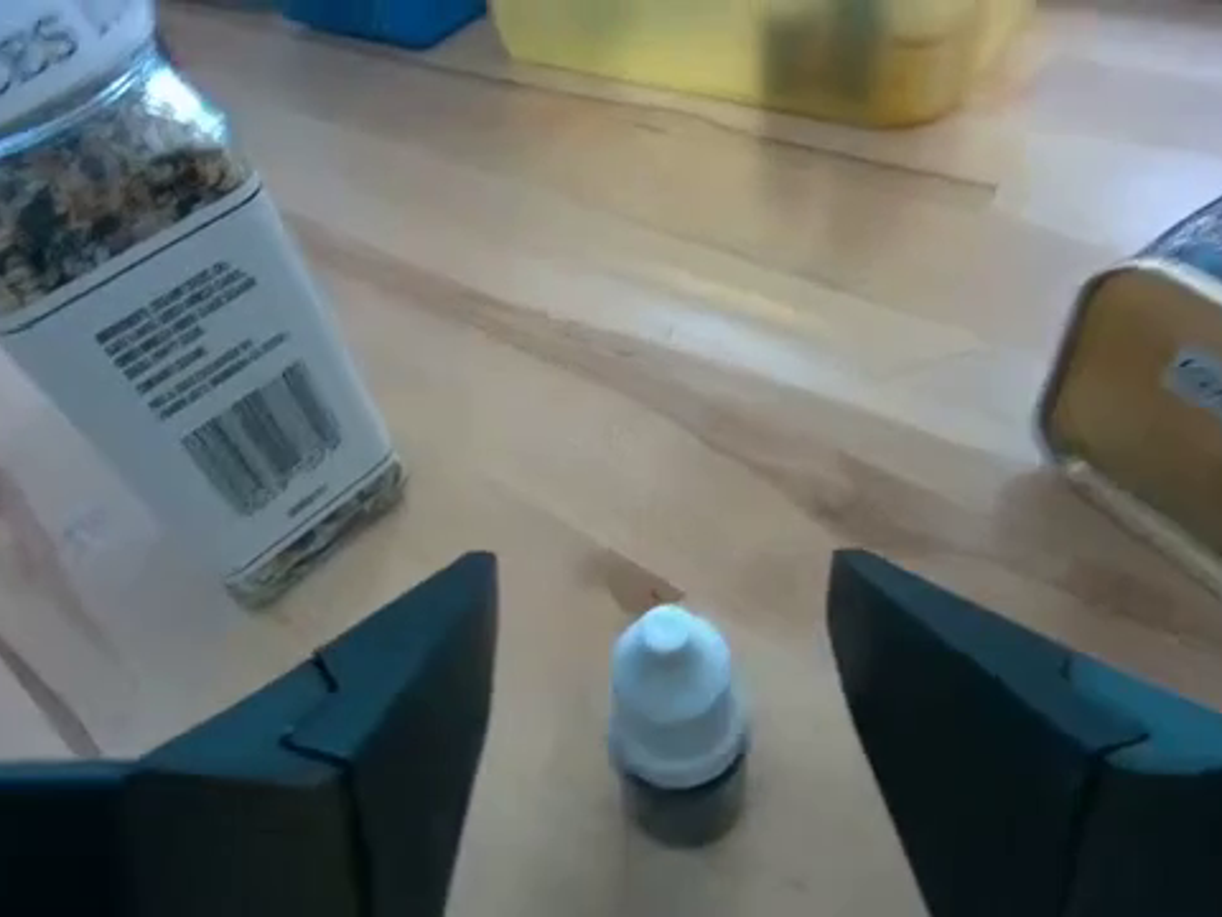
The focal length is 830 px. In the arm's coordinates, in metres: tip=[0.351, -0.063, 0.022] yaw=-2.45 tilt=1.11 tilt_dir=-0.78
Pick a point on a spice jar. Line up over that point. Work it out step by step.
Spice jar: pixel (67, 182)
Where the gripper would land: (713, 710)
Gap right in the image ~ -0.069 m
Gap up in the image ~ 0.035 m
Image right, in the arm's axes = (cos(yaw), sin(yaw)) = (cos(-2.45), sin(-2.45)) = (-0.770, -0.638)
Image up, in the arm's axes = (-sin(yaw), cos(yaw)) = (0.638, -0.770)
Move = gap right * image right + gap up * image up = -0.069 * (-0.770, -0.638) + 0.035 * (0.638, -0.770) = (0.075, 0.017) m
Goal = tip + move = (0.351, -0.063) + (0.075, 0.017) = (0.426, -0.046) m
Length of the move = sqrt(0.075**2 + 0.017**2) = 0.077 m
Lined up already (within 0.02 m)? 0.077 >= 0.02, so no
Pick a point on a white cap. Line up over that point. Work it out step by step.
White cap: pixel (678, 729)
Where the gripper would land: (713, 710)
Gap right in the image ~ -0.001 m
Gap up in the image ~ -0.019 m
Image right, in the arm's axes = (cos(yaw), sin(yaw)) = (cos(-2.45), sin(-2.45)) = (-0.770, -0.638)
Image up, in the arm's axes = (-sin(yaw), cos(yaw)) = (0.638, -0.770)
Move = gap right * image right + gap up * image up = -0.001 * (-0.770, -0.638) + (-0.019) * (0.638, -0.770) = (-0.011, 0.015) m
Goal = tip + move = (0.351, -0.063) + (-0.011, 0.015) = (0.340, -0.048) m
Length of the move = sqrt((-0.011)**2 + 0.015**2) = 0.019 m
Lined up already (within 0.02 m)? 0.019 < 0.02, so yes
